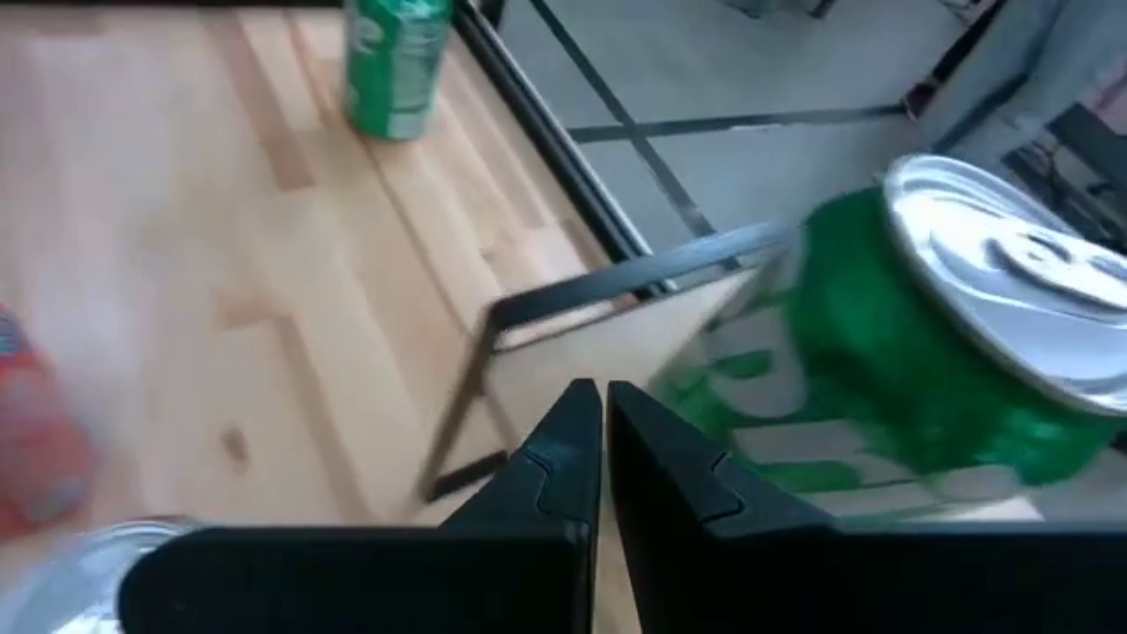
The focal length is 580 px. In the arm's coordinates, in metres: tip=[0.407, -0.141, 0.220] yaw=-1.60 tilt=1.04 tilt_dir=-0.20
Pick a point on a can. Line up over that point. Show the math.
Can: pixel (397, 29)
Where the gripper would land: (450, 618)
Gap right in the image ≈ -0.088 m
Gap up in the image ≈ 0.311 m
Image right, in the arm's axes = (cos(yaw), sin(yaw)) = (cos(-1.60), sin(-1.60)) = (-0.029, -1.000)
Image up, in the arm's axes = (-sin(yaw), cos(yaw)) = (1.000, -0.029)
Move = gap right × image right + gap up × image up = -0.088 × (-0.029, -1.000) + 0.311 × (1.000, -0.029) = (0.314, 0.079) m
Target = tip + move = (0.407, -0.141) + (0.314, 0.079) = (0.721, -0.062) m
Distance to move = √(0.314² + 0.079²) = 0.324 m
Already lined up (within 0.02 m)? 0.324 ≥ 0.02, so no
